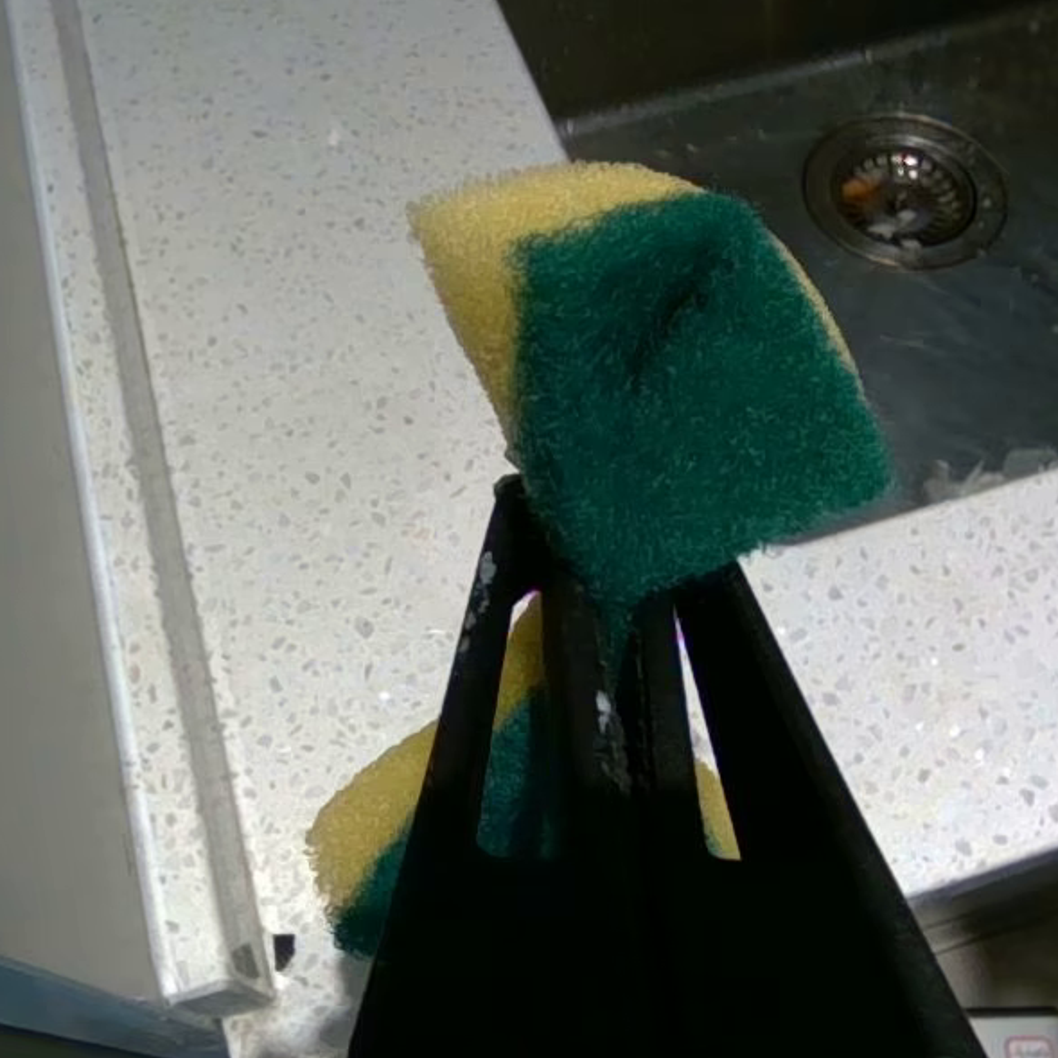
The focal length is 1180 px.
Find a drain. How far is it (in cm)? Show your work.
Position in the image: (902, 184)
Endpoints: (805, 192), (1003, 192)
Apparent size = 1003 - 805 = 198 px
Physical size ≈ 11.8 cm
Distance = focal length × physical size / apparent size = 1180 × 11.8 / 198 = 70.3 cm
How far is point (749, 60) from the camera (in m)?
0.712
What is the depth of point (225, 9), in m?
0.456
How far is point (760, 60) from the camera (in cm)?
71.4
